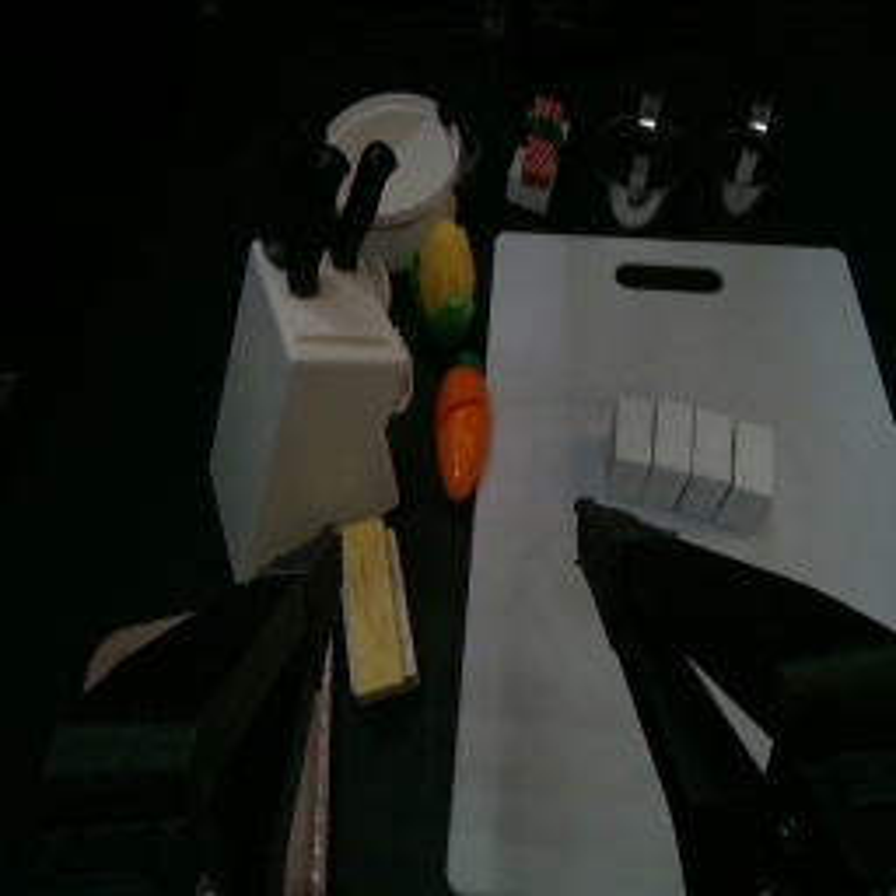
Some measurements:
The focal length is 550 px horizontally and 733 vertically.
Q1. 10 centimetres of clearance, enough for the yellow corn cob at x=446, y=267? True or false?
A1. True

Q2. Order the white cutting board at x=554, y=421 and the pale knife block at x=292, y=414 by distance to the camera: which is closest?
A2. The pale knife block

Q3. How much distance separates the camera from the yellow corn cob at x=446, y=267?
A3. 36.9 centimetres

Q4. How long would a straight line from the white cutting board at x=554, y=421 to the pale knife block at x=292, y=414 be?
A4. 18.4 centimetres

